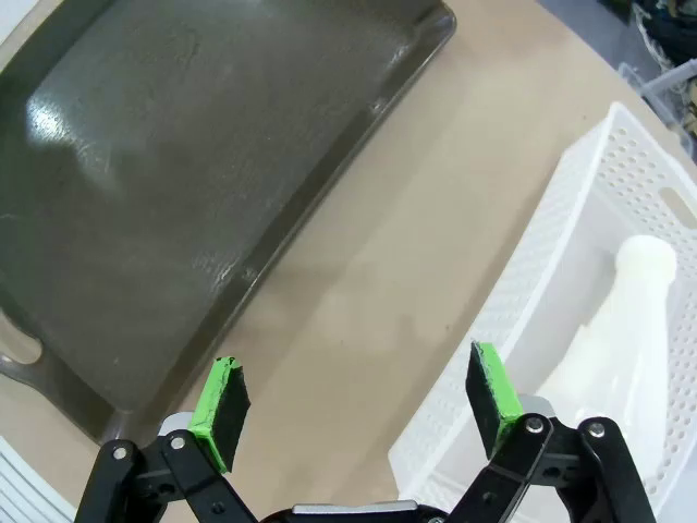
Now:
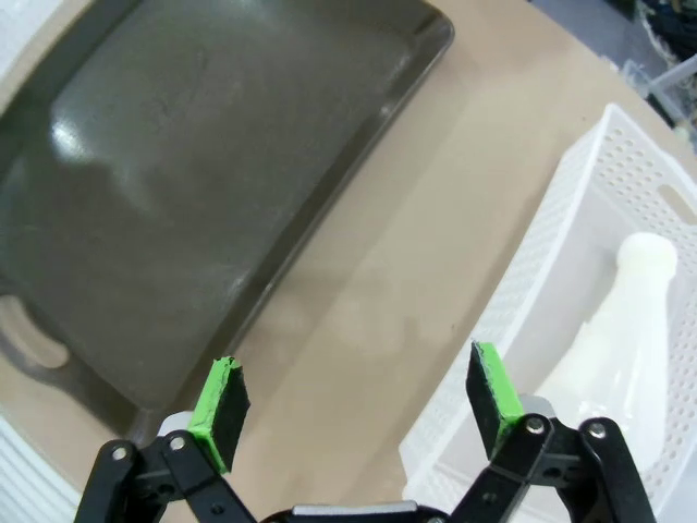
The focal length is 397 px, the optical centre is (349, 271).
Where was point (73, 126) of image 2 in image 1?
[58, 111]
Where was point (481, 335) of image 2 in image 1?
[479, 336]
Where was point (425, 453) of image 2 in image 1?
[419, 462]
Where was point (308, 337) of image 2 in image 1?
[296, 336]
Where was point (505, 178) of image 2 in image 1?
[505, 174]
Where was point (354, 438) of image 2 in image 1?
[342, 443]
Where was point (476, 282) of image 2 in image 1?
[472, 282]
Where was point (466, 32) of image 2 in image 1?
[467, 24]
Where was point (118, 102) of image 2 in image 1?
[103, 86]
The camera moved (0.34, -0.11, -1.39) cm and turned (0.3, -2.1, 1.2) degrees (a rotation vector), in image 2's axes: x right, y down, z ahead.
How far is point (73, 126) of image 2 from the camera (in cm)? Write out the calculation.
In image 1: (58, 111)
Lens distortion: too large to triangulate
Depth by eye ≈ 24.6 cm
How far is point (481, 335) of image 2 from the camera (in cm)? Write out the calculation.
In image 1: (479, 336)
Lens distortion: too large to triangulate
Depth by eye ≈ 24.2 cm
